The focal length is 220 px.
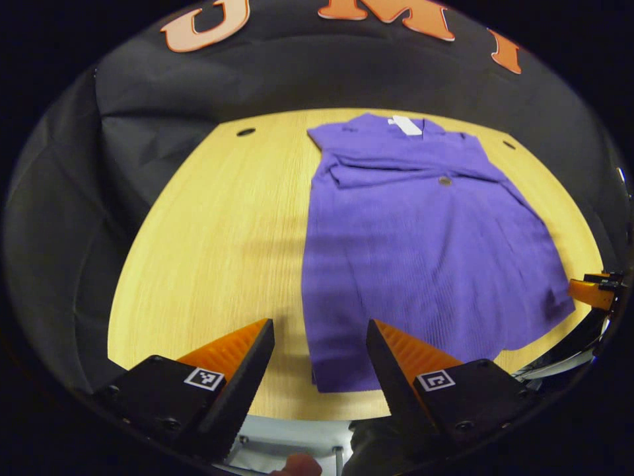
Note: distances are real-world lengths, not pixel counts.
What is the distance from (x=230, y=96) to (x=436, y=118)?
2.311 ft

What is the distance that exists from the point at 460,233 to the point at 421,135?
0.351 meters

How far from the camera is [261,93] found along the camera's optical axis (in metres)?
0.491

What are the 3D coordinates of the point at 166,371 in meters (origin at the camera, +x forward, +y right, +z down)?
(0.057, -0.068, 0.067)

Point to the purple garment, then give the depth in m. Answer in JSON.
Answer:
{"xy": [424, 251], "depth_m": 0.228}

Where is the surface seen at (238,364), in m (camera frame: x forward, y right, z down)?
(0.084, -0.040, 0.072)

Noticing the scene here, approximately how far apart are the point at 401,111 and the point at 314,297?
29.02 inches

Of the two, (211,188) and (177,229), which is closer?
(177,229)

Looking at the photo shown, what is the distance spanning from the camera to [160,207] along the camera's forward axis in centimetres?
34.8

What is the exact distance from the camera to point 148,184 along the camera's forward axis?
626 mm

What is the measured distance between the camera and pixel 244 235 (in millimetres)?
278

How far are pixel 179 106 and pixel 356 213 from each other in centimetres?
71.5

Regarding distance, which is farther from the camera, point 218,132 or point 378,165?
point 218,132

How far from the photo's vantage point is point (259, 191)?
0.335 meters

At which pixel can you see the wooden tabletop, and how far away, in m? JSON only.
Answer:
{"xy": [212, 251], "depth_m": 0.267}

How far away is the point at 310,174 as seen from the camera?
35.0 cm

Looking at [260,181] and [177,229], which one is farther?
[260,181]

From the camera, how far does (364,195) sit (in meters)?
0.296

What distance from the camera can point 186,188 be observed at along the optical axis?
1.229 feet

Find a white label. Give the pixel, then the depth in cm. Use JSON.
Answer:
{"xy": [405, 125], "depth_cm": 46.4}
